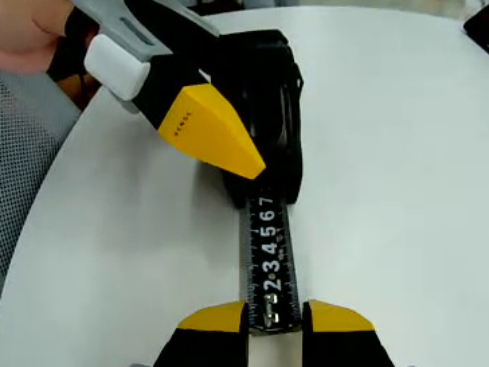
Hey, how wide's the black tape measure at [270, 274]?
0.8 inches.

